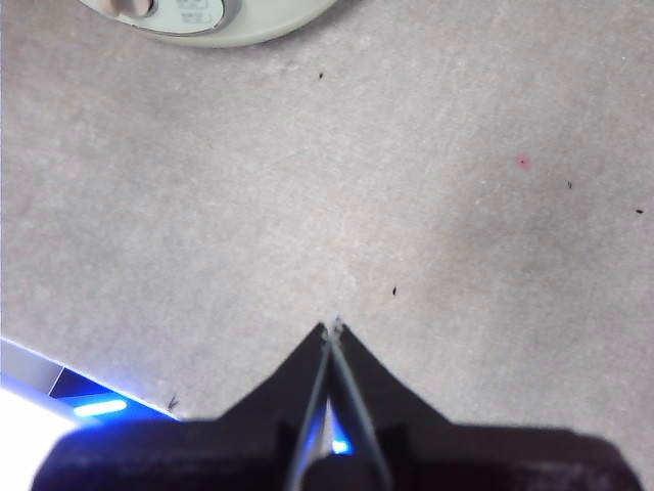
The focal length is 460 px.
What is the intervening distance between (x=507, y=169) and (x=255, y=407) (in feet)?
0.98

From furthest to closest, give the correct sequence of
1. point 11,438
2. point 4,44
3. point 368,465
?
point 4,44, point 11,438, point 368,465

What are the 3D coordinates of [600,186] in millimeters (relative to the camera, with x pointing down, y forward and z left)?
(-41, 335, -191)

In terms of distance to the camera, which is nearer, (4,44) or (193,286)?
(193,286)

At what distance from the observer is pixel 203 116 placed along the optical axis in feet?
1.10

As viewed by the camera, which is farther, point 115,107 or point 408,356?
point 115,107

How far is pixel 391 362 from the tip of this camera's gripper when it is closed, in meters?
0.19

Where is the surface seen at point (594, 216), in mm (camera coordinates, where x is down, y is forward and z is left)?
(-20, 331, -185)

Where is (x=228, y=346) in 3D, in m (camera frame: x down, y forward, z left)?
(0.069, 0.310, 0.072)

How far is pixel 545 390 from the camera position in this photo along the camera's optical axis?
0.31 m

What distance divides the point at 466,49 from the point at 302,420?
13.37 inches

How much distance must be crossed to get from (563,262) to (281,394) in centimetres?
29.3

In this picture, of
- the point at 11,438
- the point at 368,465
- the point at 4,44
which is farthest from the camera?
the point at 4,44

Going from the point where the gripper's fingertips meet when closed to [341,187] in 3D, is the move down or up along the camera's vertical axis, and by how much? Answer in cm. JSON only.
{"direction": "up", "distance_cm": 6.6}

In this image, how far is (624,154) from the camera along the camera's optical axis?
0.34 m

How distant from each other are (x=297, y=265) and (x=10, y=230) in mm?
198

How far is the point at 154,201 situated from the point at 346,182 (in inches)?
5.35

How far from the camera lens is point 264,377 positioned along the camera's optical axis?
0.31 m

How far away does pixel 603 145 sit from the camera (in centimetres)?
34.0

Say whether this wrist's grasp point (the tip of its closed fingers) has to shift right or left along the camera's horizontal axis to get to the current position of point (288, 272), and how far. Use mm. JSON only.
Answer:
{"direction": "left", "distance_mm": 32}

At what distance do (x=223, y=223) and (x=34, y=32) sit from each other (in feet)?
0.67

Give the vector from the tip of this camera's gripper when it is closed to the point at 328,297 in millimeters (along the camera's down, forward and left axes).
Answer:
(11, 184, 4)

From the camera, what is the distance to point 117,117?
13.10 inches

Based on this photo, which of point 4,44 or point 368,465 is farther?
point 4,44

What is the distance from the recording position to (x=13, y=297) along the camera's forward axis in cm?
31.0

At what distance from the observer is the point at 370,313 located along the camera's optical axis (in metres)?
0.32

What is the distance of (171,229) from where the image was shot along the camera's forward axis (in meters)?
0.32
